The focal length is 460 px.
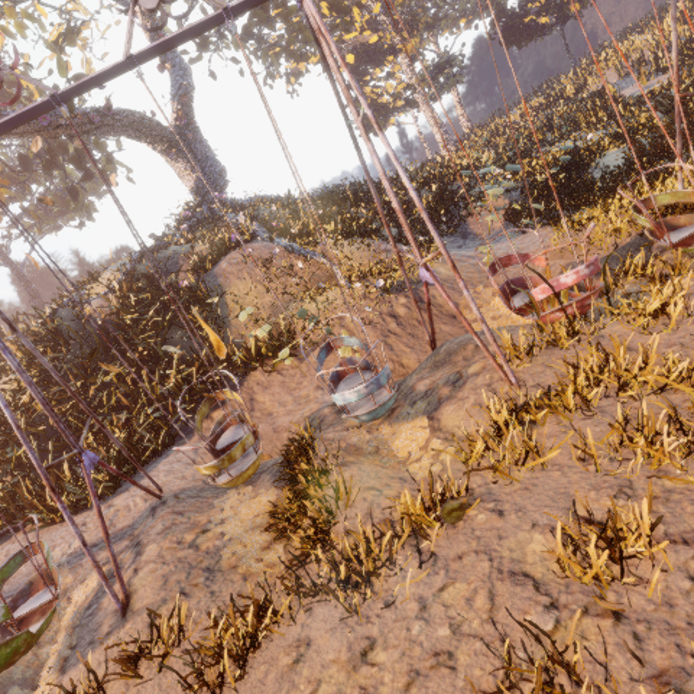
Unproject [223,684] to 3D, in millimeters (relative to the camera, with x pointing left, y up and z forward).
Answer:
(1108, -2998, 4076)

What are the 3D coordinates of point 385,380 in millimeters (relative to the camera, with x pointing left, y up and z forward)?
(-558, -510, 7007)

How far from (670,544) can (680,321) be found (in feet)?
11.4

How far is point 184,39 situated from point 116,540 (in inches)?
328

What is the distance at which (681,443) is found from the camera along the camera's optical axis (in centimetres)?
441

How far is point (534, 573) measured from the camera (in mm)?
3878

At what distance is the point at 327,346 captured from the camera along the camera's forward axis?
8.95 metres

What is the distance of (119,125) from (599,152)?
17864mm

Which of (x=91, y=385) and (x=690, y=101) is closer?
(x=91, y=385)

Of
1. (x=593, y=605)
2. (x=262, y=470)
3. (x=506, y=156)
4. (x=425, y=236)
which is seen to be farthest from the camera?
(x=506, y=156)

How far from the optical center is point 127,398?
40.4 feet

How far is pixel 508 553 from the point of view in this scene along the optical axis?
416 cm

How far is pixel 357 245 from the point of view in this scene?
14.1 meters

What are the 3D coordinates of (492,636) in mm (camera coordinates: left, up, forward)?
(-1083, -2182, 3560)

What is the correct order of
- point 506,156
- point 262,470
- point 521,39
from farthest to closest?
1. point 521,39
2. point 506,156
3. point 262,470

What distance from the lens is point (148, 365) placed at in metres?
12.0

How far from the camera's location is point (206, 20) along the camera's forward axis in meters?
5.96

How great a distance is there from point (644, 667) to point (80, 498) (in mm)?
10799

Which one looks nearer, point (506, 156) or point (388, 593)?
point (388, 593)

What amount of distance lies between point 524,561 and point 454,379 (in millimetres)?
3811

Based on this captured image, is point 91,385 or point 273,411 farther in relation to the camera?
point 91,385

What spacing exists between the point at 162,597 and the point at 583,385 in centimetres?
584

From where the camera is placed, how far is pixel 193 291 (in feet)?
46.1
